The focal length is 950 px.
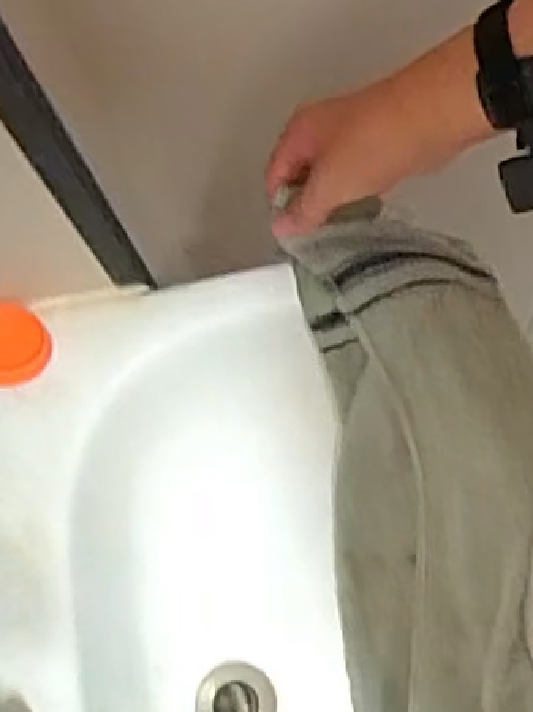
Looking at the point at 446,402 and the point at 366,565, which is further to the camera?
the point at 366,565

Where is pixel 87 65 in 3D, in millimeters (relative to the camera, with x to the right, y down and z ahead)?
(-117, -190, 672)

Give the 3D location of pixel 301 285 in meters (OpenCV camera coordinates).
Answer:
(0.023, -0.045, 0.630)

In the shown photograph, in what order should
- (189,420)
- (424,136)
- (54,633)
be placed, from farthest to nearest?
1. (189,420)
2. (54,633)
3. (424,136)

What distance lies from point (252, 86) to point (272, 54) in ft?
0.10

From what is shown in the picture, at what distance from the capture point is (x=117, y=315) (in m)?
0.63

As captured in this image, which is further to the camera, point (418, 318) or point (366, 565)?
point (366, 565)

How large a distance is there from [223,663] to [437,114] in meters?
0.42

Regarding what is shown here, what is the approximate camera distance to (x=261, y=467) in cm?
68.2

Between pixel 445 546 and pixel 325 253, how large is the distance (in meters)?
0.21

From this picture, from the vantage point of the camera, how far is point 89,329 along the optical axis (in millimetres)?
629

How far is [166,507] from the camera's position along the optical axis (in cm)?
66.9

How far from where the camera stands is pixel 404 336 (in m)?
0.60

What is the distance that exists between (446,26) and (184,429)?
1.059 feet

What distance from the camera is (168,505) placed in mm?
670

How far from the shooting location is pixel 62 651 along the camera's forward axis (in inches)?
23.00

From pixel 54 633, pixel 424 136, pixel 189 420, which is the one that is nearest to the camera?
pixel 424 136

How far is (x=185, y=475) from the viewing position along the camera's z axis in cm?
66.9

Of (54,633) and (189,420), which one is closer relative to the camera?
(54,633)

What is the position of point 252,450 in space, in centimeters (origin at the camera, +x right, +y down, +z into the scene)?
(-1.0, 6.8, 67.6)

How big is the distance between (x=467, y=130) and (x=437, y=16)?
0.537 ft

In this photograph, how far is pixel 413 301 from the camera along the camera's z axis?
0.60 meters

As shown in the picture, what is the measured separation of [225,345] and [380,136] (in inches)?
6.89
